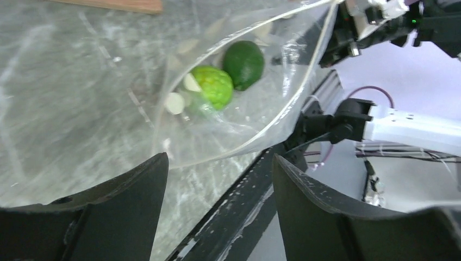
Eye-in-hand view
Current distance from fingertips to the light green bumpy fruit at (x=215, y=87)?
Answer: 178 mm
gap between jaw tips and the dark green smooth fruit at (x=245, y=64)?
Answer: 231 mm
